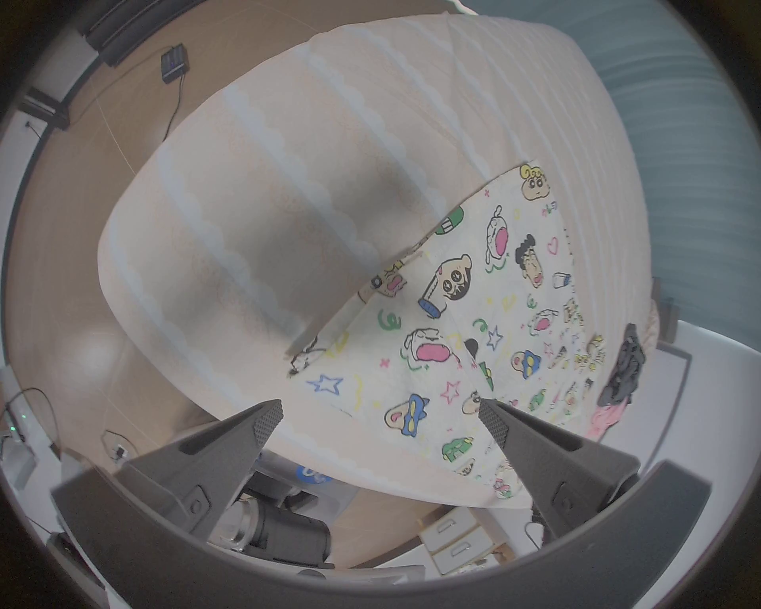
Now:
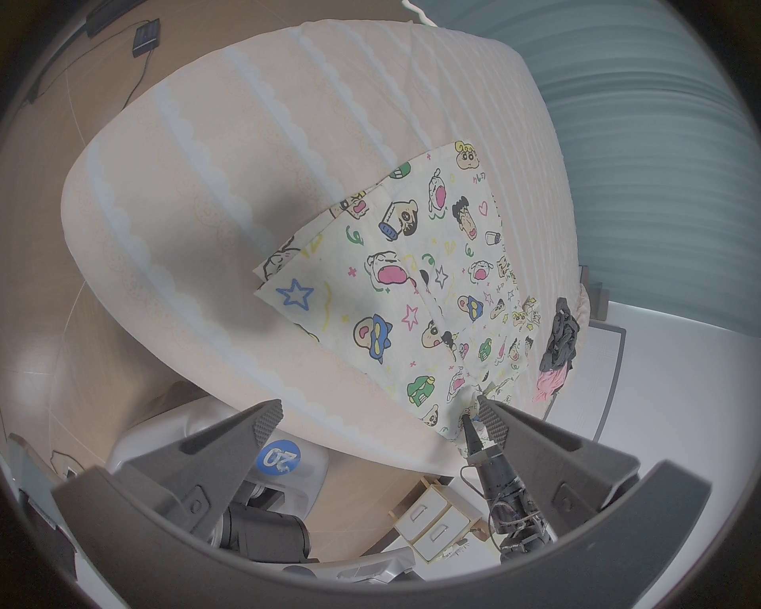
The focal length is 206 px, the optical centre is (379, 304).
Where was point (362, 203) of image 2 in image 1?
[399, 278]
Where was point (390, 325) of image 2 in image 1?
[427, 400]
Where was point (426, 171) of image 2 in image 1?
[484, 213]
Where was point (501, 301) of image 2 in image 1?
[563, 348]
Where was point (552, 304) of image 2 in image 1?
[620, 335]
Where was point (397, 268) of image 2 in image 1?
[438, 346]
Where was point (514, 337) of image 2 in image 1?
[572, 380]
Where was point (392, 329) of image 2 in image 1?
[429, 403]
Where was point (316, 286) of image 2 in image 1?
[345, 376]
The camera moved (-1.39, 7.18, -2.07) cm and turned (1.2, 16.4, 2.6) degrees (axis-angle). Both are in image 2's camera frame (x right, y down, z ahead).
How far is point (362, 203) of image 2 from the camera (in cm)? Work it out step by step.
Same point in image 1: (399, 278)
Lens distortion: small
Without the rotation = (399, 278) rotated by (-1.2, -16.4, -2.6) degrees = (338, 283)
Disparity in y = 283 − 203 = 80 px
Pixels from centre = 283 − 304 = -21 px
Depth = (focal length × move down − pixels from centre × move ahead) ÷ disparity = (206 × 7.18 − (-21) × (-2.07)) ÷ 80 = (1479.08 − 43.47) ÷ 80 = 1435.61 ÷ 80 = 17.9 cm
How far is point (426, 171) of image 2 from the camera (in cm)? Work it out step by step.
Same point in image 1: (484, 213)
Lens distortion: too large to triangulate
Depth ≈ 21.5 cm
